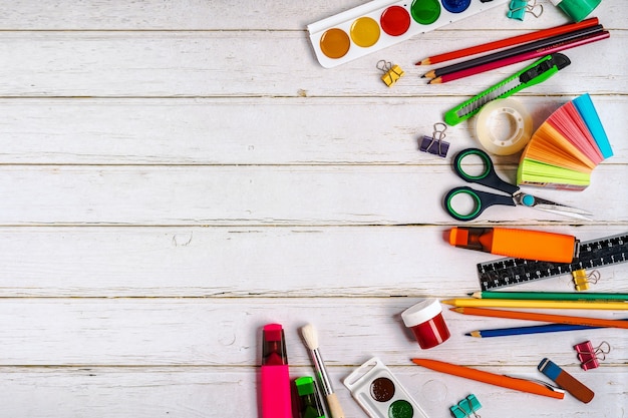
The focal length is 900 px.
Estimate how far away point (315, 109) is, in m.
0.85
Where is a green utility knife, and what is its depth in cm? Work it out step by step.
Position in the image: (509, 86)
Edge pixels: (444, 120), (566, 57)
Size in the image = √((566 − 444)² + (120 − 57)²) = 137 px
True size ≈ 12.7 cm
Depth = focal length × true size / size in the image = 900 × 12.7 / 137 = 83.4 cm
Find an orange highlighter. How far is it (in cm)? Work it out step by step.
Position in the image: (517, 243)
Edge pixels: (449, 236), (578, 250)
Size in the image = √((578 − 449)² + (250 − 236)²) = 130 px
True size ≈ 11.7 cm
Depth = focal length × true size / size in the image = 900 × 11.7 / 130 = 81.0 cm
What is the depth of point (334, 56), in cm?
84.2
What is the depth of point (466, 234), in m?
0.82
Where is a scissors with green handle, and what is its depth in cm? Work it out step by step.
Position in the image: (501, 186)
Edge pixels: (453, 169), (588, 218)
Size in the image = √((588 − 453)² + (218 − 169)²) = 144 px
True size ≈ 13.2 cm
Depth = focal length × true size / size in the image = 900 × 13.2 / 144 = 82.5 cm
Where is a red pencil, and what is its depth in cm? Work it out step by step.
Position in the image: (509, 41)
Edge pixels: (416, 63), (597, 21)
Size in the image = √((597 − 416)² + (63 − 21)²) = 186 px
True size ≈ 17.3 cm
Depth = focal length × true size / size in the image = 900 × 17.3 / 186 = 83.7 cm
